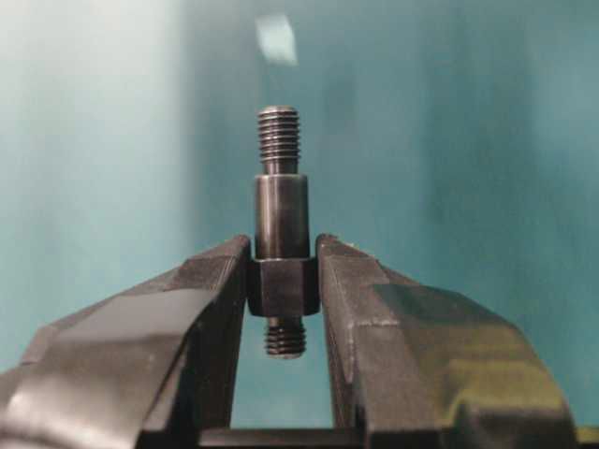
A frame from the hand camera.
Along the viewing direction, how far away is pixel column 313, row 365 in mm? Estimated at 206 mm.
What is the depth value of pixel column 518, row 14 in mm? Pixel column 518, row 14 sits about 223 mm away.
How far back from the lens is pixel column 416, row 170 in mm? Approximately 213 mm.
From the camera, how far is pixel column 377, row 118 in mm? 217 mm, roughly.
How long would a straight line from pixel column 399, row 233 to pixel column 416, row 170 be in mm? They're about 24 mm apart.
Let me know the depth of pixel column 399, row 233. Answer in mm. Somewhere near 208 mm.
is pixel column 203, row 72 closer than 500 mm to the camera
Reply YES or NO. YES
